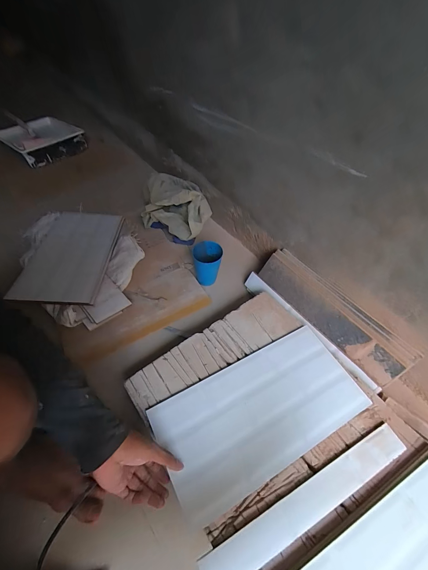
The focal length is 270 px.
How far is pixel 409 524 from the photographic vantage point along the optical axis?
0.41 metres

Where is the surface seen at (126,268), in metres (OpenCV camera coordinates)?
(-0.246, -0.048, 0.753)

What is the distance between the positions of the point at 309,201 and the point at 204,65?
1.364ft

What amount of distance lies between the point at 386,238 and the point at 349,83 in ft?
0.89

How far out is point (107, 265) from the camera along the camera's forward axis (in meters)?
0.76

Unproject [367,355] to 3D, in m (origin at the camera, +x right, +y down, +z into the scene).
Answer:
(0.339, 0.156, 0.590)

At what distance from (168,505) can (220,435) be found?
0.15 metres

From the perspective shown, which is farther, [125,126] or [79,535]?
[125,126]

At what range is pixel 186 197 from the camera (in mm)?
825

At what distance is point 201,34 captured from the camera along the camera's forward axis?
0.55m

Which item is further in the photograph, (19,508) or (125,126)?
(125,126)

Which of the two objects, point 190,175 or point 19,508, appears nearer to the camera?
point 19,508

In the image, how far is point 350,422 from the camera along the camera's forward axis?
1.675ft

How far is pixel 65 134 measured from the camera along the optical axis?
1.05 m

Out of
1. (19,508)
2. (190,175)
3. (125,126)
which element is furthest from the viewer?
(125,126)

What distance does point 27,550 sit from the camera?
45.9cm

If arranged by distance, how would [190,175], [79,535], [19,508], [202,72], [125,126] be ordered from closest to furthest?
[79,535] → [19,508] → [202,72] → [190,175] → [125,126]

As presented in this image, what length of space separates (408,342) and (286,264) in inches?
12.49

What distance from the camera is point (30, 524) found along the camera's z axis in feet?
1.58

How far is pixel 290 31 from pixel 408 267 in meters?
0.47

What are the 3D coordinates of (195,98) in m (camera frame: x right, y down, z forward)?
(-0.050, -0.513, 0.733)

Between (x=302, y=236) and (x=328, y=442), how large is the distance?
1.483ft

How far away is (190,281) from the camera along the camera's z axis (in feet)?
2.52
